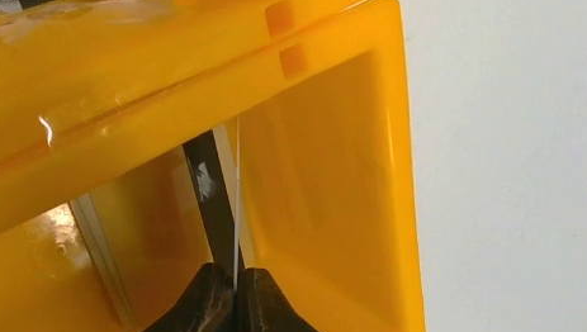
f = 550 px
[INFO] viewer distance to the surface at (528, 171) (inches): 14.1
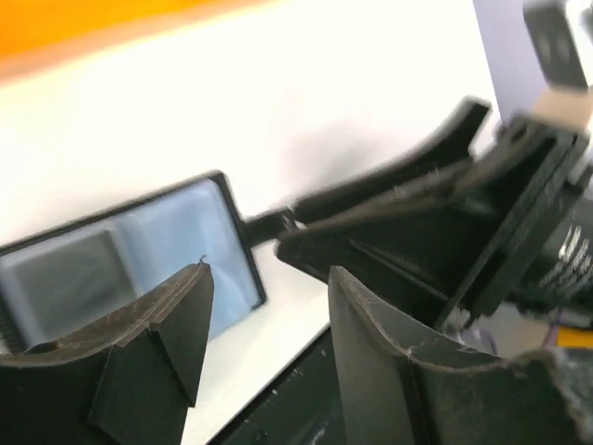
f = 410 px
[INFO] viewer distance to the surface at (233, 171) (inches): 11.4
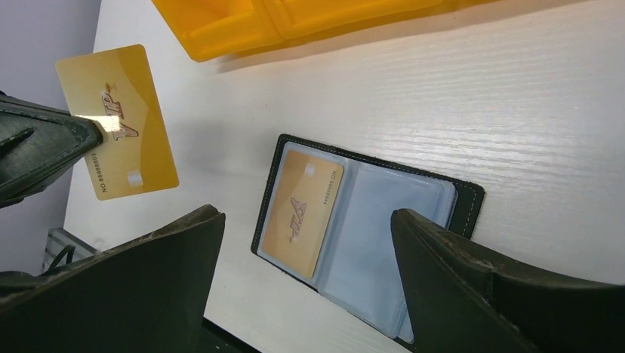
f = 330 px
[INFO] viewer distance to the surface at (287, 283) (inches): 10.2
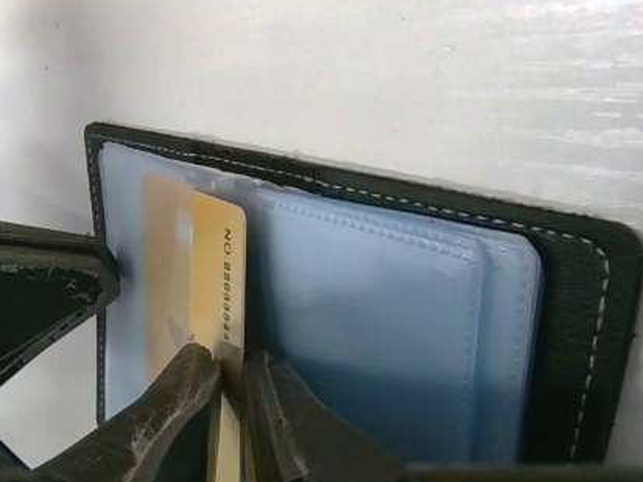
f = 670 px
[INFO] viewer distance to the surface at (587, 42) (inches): 3.8
